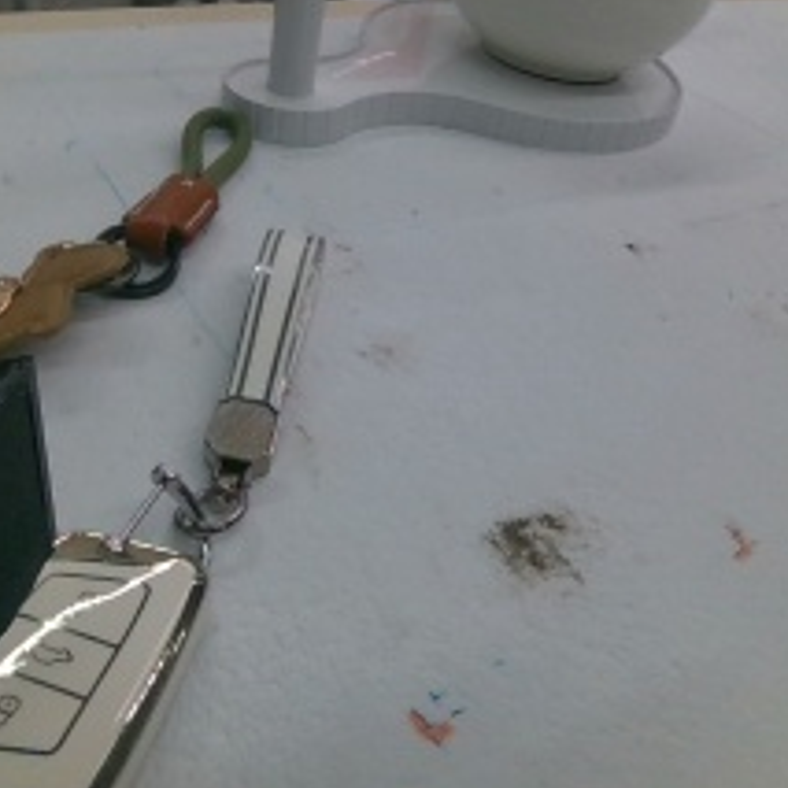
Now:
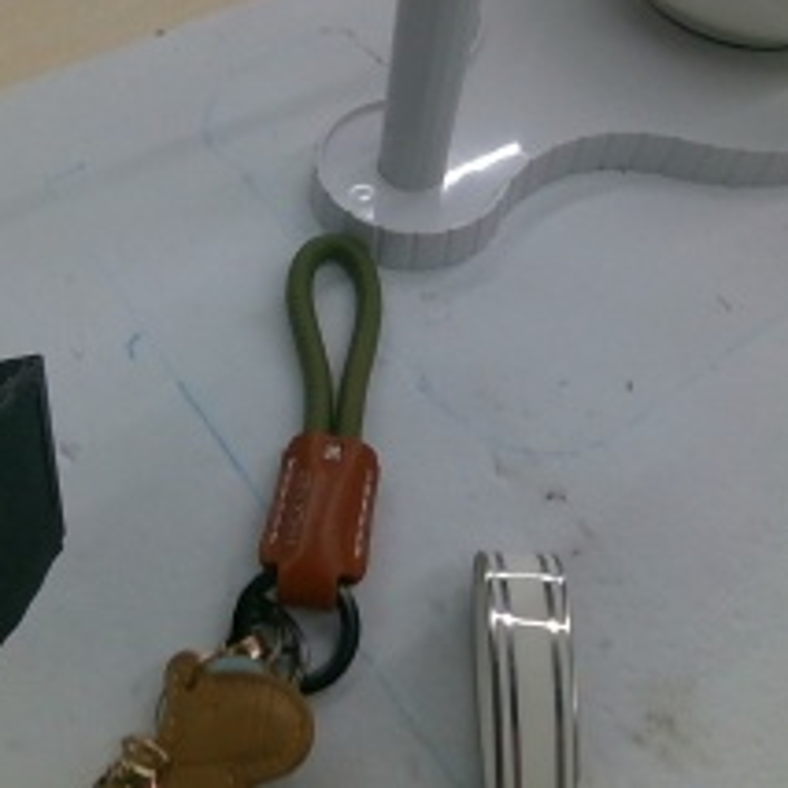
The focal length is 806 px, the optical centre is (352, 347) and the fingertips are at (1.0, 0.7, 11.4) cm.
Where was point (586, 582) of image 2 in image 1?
[349, 286]
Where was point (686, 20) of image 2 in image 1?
[507, 56]
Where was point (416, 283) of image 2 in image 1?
[278, 150]
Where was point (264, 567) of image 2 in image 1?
[122, 226]
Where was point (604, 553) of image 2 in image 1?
[369, 274]
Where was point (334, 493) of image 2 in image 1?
[182, 198]
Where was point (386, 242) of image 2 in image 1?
[262, 123]
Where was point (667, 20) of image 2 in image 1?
[499, 61]
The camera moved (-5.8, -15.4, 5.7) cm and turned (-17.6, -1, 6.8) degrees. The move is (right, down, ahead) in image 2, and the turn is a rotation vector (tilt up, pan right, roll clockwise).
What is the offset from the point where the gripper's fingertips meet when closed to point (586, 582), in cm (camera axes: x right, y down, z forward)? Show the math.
Same point in image 1: (349, 286)
Lens distortion: small
Without the rotation = (349, 286) rotated by (17.6, 1, -6.8) degrees = (340, 23)
Shift in y = 23 − 582 = -559 px
Pixels from centre = 23 − 347 = -324 px
Depth = (focal length × move down − pixels from centre × move ahead) / shift = (806 × (-15.4) − (-324) × 5.7) / (-559) = (-12412.4 − (-1846.8)) / (-559) = -10565.6 / (-559) = 18.9 cm
Right of the camera = (x − centre x) × depth / focal length = (586 − 352) × 18.9 / 806 = 5.5 cm
Down from the camera = (y − centre y) × depth / focal length = (582 − 347) × 18.9 / 806 = 5.5 cm
Offset = (right, down, depth) − fingertips = (5.5, 5.5, 18.9) − (1.0, 0.7, 11.4) = (4.5, 4.8, 7.5) cm
Is that point where the fingertips would close? no
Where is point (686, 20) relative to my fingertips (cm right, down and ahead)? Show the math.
Same point in image 1: (507, 56)
Lens distortion: small
Without the rotation = (507, 56) rotated by (17.6, 1, -6.8) degrees = (493, -294)
Shift in y = -294 − 20 = -314 px
Pixels from centre = -294 − 347 = -641 px
Depth = (focal length × move down − pixels from centre × move ahead) / shift = (806 × (-15.4) − (-641) × 5.7) / (-314) = (-12412.4 − (-3653.7)) / (-314) = -8758.7 / (-314) = 27.9 cm
Right of the camera ≈ 11.7 cm
Down from the camera ≈ -11.4 cm
Offset = (right, down, depth) − fingertips = (11.7, -11.4, 27.9) − (1.0, 0.7, 11.4) = (10.7, -12.1, 16.5) cm
Is that point where the fingertips would close? no
